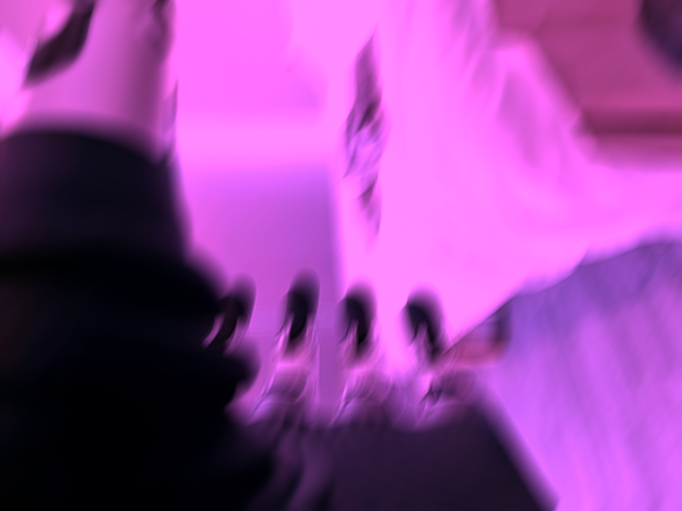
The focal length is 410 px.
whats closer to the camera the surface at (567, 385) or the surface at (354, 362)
The surface at (354, 362).
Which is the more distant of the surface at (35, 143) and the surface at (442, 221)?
The surface at (442, 221).
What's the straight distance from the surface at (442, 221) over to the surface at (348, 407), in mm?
About 453 mm.
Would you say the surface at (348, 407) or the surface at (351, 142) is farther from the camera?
The surface at (351, 142).
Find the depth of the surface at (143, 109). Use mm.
About 72 mm.
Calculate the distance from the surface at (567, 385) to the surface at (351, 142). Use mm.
About 723 mm.
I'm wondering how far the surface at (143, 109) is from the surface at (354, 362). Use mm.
About 127 mm.
